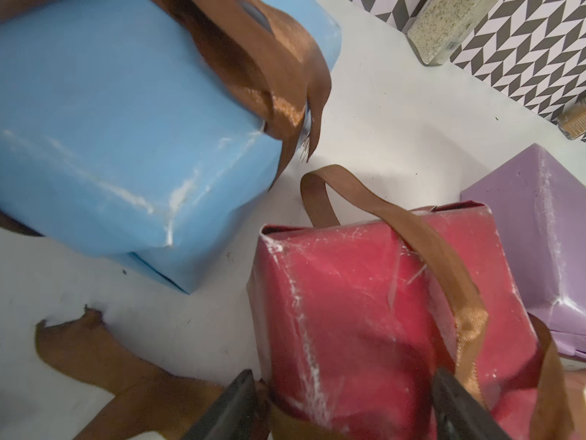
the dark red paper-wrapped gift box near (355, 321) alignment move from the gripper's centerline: Right: 1.1 centimeters and up: 2.3 centimeters
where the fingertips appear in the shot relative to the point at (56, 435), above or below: Above
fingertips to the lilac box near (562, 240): Right: 17.3 centimeters, up: 0.1 centimeters and forward: 9.3 centimeters
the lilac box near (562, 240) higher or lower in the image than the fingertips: Higher
